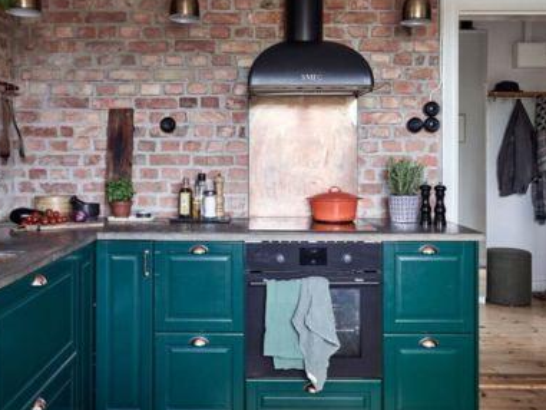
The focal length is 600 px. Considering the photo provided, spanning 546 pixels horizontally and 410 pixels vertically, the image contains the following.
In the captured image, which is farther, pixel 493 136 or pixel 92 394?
pixel 493 136

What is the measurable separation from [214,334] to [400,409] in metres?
0.95

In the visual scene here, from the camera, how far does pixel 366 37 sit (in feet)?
11.2

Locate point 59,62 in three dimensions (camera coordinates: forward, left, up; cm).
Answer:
(349, 123, 83)

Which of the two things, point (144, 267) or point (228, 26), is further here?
point (228, 26)

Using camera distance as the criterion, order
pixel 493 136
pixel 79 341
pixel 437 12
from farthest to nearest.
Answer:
1. pixel 493 136
2. pixel 437 12
3. pixel 79 341

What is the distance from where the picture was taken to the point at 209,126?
11.4ft

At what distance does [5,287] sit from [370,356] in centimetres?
167

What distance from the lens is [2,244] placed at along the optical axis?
252cm

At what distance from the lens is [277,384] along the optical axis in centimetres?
287

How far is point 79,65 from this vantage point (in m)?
3.48

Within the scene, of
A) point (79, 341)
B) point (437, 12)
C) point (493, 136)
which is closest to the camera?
point (79, 341)

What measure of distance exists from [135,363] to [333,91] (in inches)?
67.7

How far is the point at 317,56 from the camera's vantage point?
2.97m

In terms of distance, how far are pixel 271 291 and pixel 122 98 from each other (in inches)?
59.2

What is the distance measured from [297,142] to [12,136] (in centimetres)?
163

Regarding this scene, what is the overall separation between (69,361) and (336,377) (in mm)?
1194

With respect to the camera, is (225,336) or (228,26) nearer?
(225,336)

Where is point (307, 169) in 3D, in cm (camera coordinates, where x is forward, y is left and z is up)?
(347, -20, 20)

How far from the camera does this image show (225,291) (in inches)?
112

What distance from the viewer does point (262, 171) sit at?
11.4 feet

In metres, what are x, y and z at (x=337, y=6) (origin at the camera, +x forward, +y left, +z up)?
(3.40, -0.37, 1.15)

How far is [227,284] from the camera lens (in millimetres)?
2848
